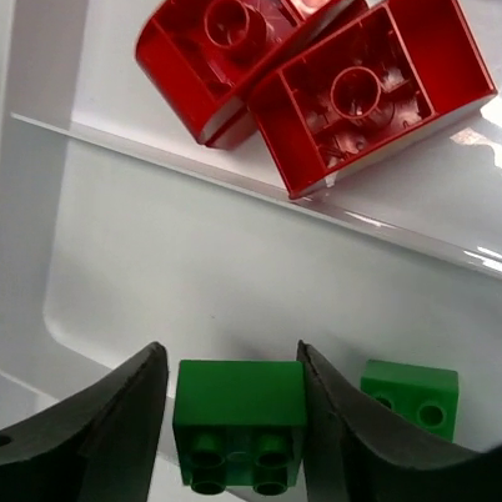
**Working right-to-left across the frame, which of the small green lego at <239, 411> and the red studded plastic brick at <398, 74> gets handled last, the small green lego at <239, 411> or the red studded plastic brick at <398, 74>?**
the small green lego

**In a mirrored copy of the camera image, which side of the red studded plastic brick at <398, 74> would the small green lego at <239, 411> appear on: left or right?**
right

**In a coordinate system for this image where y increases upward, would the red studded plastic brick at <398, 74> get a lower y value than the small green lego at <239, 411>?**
no

